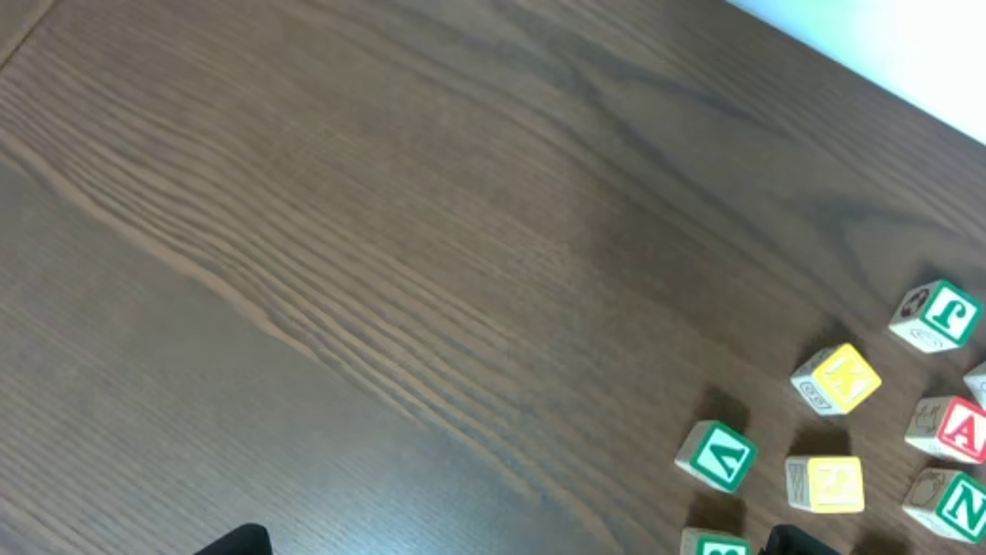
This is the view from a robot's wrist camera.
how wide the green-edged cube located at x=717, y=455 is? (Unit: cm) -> around 3.7 centimetres
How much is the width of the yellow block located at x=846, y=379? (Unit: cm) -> around 2.8 centimetres
